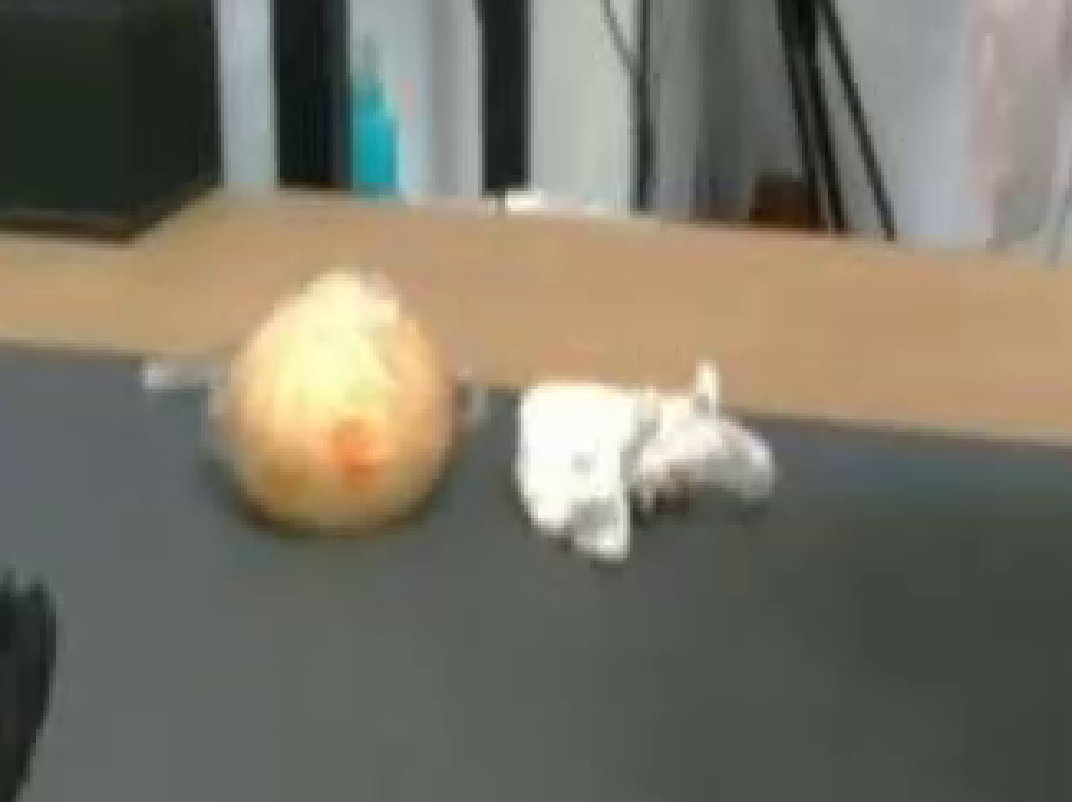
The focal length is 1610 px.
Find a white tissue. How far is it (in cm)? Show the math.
Pixel: (608, 460)
Endpoints: (520, 479), (770, 453)
Apparent size = √((770 − 520)² + (479 − 453)²) = 251 px
Real size ≈ 8.4 cm
Distance = focal length × real size ÷ apparent size = 1610 × 8.4 ÷ 251 = 53.9 cm
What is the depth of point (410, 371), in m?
0.529
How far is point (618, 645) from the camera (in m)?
0.475
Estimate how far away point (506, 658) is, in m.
0.466
